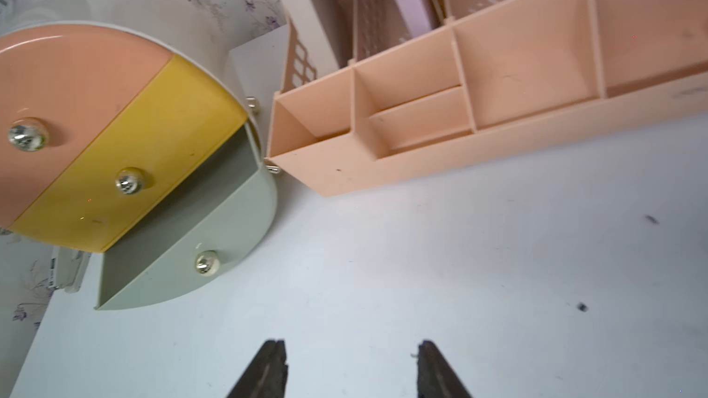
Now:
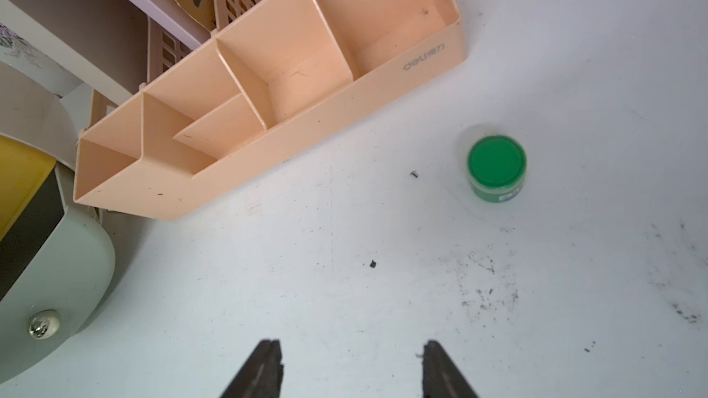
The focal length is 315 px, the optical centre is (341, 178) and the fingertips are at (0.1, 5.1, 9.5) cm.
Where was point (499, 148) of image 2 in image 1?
out of view
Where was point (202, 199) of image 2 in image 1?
[366, 184]
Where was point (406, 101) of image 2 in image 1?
[645, 132]
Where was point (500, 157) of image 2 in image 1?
out of view
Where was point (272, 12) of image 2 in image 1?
[524, 8]
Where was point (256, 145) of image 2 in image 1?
[455, 144]
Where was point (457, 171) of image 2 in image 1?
out of view
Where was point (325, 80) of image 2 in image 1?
[550, 91]
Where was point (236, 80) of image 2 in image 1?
[461, 74]
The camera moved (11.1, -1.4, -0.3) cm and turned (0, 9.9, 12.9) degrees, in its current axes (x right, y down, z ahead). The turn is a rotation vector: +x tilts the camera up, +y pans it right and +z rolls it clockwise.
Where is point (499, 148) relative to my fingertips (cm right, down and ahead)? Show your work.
Match in image 1: out of view, so can't triangulate
Depth by eye ≈ 18.7 cm
Right of the camera ≈ 9.4 cm
Down from the camera ≈ -1.6 cm
From the fingertips = (right, down, depth) - fingertips = (9.4, -1.6, 18.7) - (0.1, 5.1, 9.5) = (9.3, -6.7, 9.2) cm
Between the fingers? no
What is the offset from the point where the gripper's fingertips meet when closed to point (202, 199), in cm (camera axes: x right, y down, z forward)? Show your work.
Match in image 1: (366, 184)
Lens distortion: small
Corrected for the turn = (366, 184) rotated by (0, -9.9, -12.9) degrees = (313, 184)
Parallax in x = 313 - 202 = 111 px
Pixels from centre = 313 - 341 = -28 px
Depth = (focal length × move right - pixels from centre × move ahead) / parallax = (315 × 11.1 - (-28) × (-0.3)) / 111 = (3496.5 - 8.4) / 111 = 3488.1 / 111 = 31.4 cm
Right of the camera = (x - centre x) × depth / focal length = (202 - 341) × 31.4 / 315 = -13.9 cm
Down from the camera = (y - centre y) × depth / focal length = (199 - 178) × 31.4 / 315 = 2.1 cm
From the fingertips = (right, down, depth) - fingertips = (-13.9, 2.1, 31.4) - (0.1, 5.1, 9.5) = (-14.0, -3.0, 21.9) cm
Between the fingers? no
